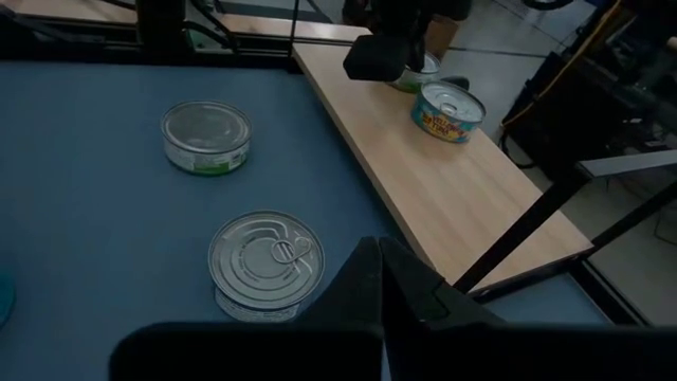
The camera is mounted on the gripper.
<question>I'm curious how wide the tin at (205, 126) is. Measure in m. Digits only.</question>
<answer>0.077</answer>
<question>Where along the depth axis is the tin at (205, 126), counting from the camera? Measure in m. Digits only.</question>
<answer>0.338</answer>
